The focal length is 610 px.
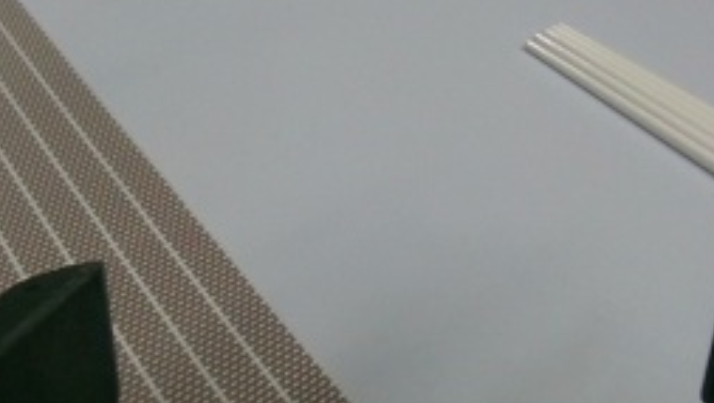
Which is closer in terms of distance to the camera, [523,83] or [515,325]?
[515,325]

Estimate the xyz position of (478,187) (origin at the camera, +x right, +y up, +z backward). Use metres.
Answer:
(0.042, 0.005, -0.212)

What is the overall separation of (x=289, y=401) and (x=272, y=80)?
0.429ft

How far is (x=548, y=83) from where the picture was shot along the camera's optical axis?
0.25 m

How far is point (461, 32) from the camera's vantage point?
0.27 metres

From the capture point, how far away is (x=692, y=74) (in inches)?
10.37

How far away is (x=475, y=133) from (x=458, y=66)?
4.0 cm

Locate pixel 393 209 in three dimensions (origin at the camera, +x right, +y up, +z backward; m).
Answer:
(0.012, -0.003, -0.202)

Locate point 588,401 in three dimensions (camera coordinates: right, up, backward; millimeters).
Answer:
(63, -55, -163)

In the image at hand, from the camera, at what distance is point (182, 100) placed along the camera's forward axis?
23.0 cm

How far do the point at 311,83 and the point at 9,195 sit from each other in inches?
4.45

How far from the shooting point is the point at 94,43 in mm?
248

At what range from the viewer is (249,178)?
0.677ft

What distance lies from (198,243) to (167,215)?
15mm

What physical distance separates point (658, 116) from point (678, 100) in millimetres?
17

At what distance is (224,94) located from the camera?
23.4 cm

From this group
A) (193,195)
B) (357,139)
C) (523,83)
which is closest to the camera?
(193,195)

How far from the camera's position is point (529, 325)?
177 mm

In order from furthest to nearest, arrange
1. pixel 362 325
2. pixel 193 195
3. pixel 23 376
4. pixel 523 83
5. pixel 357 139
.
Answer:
pixel 523 83
pixel 357 139
pixel 193 195
pixel 362 325
pixel 23 376

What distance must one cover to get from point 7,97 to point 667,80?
10.21 inches

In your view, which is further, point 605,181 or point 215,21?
point 215,21

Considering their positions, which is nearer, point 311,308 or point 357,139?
point 311,308

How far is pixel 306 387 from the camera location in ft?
0.52
